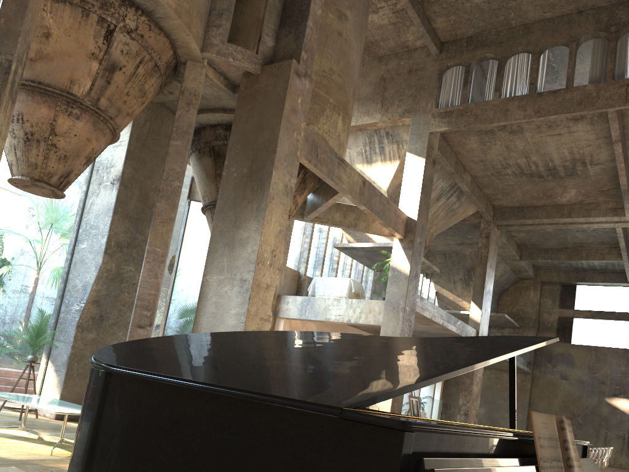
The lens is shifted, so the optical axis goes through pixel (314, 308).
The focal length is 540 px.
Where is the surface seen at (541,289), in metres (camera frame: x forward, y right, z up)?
(28.71, 12.07, 1.02)

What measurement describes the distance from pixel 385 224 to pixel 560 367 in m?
18.1

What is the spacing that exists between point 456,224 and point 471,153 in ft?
17.3

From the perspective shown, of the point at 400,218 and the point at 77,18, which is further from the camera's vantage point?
the point at 400,218

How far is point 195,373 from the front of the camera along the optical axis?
1.15 metres

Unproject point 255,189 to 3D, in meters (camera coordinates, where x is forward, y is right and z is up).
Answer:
(8.59, -0.94, 1.90)

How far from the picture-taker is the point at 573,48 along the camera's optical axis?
13.3 m

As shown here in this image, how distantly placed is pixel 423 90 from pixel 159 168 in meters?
8.39

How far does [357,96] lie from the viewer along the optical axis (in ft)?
54.6

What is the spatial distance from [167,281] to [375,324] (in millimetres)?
5729

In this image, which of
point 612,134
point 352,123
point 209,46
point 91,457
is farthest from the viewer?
point 352,123

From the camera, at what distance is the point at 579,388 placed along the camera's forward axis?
1054 inches

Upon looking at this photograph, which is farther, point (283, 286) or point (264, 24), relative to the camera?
point (283, 286)

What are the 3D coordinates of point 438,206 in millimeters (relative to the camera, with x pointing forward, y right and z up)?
(19500, 4471, 3691)

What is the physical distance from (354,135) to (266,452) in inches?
673

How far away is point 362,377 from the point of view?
1.12 meters

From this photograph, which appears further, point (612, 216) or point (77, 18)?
point (612, 216)

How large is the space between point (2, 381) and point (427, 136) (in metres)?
33.2

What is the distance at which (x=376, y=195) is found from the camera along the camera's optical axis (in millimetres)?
13243

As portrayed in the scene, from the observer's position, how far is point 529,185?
18646mm

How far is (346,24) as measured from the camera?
11822 mm

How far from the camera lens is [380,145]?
16655mm

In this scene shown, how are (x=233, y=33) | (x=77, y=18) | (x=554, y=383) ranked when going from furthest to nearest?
(x=554, y=383), (x=233, y=33), (x=77, y=18)
